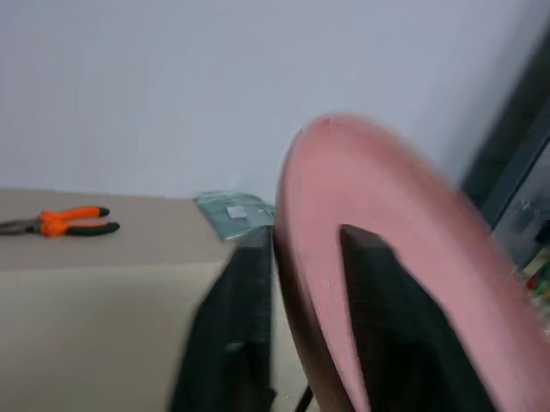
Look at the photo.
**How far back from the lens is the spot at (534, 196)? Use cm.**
91.8 cm

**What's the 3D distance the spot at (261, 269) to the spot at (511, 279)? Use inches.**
8.2 in

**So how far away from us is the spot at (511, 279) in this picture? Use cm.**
21.2 cm

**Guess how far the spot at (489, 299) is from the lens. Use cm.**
20.8 cm

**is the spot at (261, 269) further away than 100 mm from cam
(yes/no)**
No

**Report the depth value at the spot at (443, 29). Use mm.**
774 mm

